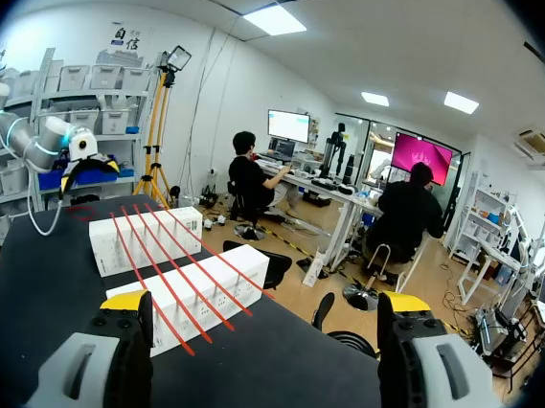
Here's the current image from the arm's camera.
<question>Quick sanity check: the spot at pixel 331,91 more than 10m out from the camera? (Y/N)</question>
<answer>N</answer>
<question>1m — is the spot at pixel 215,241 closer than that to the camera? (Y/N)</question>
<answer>N</answer>
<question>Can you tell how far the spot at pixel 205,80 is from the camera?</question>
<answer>I'd say 2.33m.</answer>
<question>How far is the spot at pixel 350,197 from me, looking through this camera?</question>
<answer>I'd say 1.66m.</answer>
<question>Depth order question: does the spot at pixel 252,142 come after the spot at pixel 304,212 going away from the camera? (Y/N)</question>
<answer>N</answer>
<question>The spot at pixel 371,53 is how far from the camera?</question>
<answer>1.95m, roughly.</answer>
